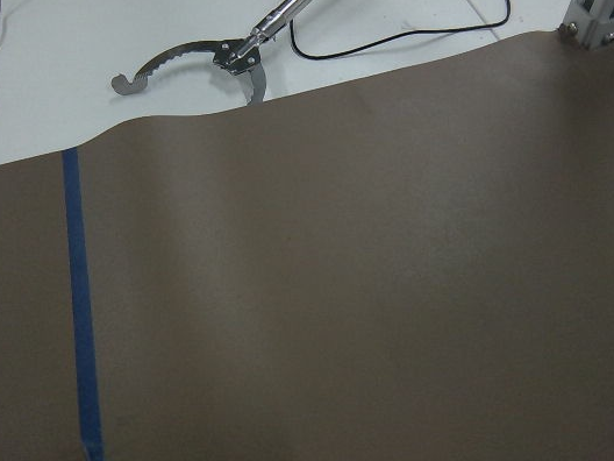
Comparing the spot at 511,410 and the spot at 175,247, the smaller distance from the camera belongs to the spot at 511,410.
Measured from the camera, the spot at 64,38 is 23.8 inches away.
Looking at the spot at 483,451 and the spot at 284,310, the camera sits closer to the spot at 483,451.
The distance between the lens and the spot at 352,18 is 23.8 inches.
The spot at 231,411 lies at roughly 10.4 inches from the camera.
